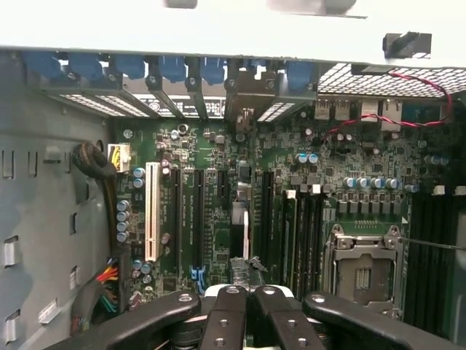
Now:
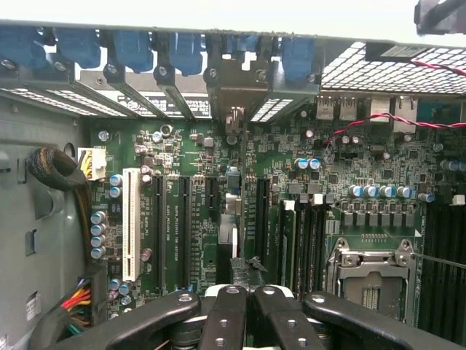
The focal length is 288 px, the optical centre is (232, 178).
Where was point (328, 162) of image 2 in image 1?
[325, 157]
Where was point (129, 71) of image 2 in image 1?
[166, 81]
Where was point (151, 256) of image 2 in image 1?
[170, 239]
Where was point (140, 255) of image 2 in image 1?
[160, 239]
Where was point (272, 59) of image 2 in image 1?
[278, 72]
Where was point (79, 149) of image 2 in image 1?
[109, 145]
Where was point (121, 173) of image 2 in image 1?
[143, 167]
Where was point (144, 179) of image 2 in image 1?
[164, 171]
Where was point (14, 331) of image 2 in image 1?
[62, 296]
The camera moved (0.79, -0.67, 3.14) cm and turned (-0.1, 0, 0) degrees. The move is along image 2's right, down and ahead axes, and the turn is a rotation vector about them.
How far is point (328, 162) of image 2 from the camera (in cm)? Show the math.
Match in image 1: (325, 157)
Lens distortion: small
With the camera's turn undone = (325, 157) rotated by (0.1, 0, 0) degrees = (325, 156)
Parallax in y = 156 − 162 = -6 px, too small to triangulate
Estimated depth ≈ 23.1 cm
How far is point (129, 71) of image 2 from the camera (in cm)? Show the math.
Match in image 1: (166, 81)
Lens distortion: small
With the camera's turn undone = (166, 81) rotated by (0.1, 0, 0) degrees = (166, 80)
Parallax in x = 166 − 129 = 37 px
Pixels from centre = 166 − 232 = -66 px
Depth = (focal length × move right − pixels from centre × move ahead) ÷ parallax = (288 × 0.79 − (-66) × 3.14) ÷ 37 = (227.52 − (-207.24)) ÷ 37 = 434.76 ÷ 37 = 11.8 cm
